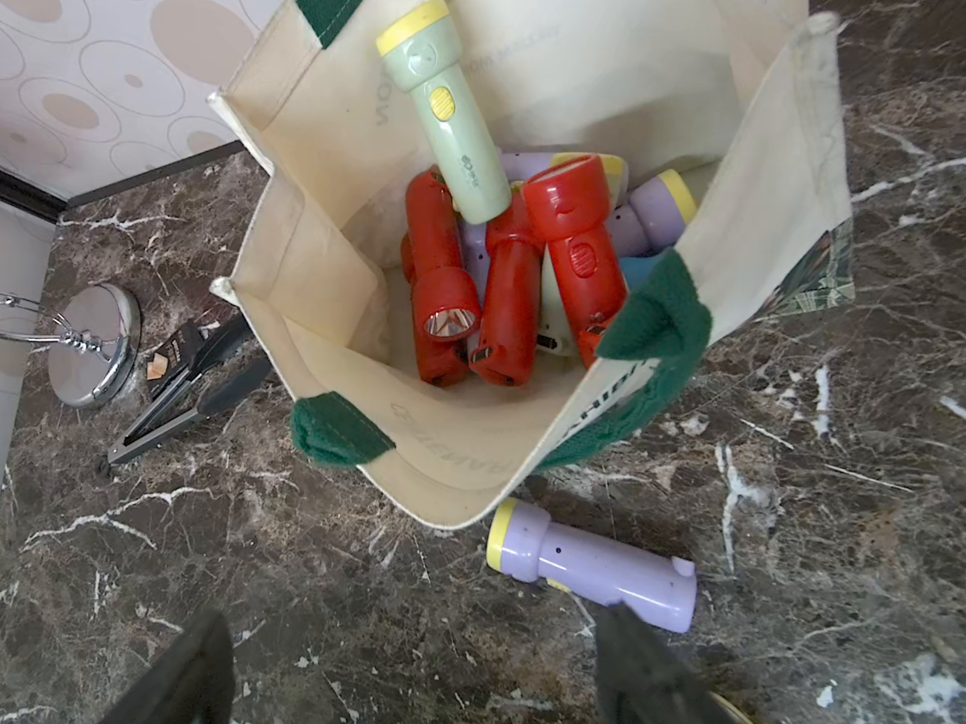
How should the gripper move sideways to line up with the lilac flashlight at 586,564: to the left or to the right?
Answer: right
To put the lilac flashlight at 586,564 where the pale green flashlight at 417,44 is, should it go right or left in the photo?
Answer: left
Is the lilac flashlight at 586,564 located up or down from the pale green flashlight at 417,44, as seen in the picture?
Answer: down
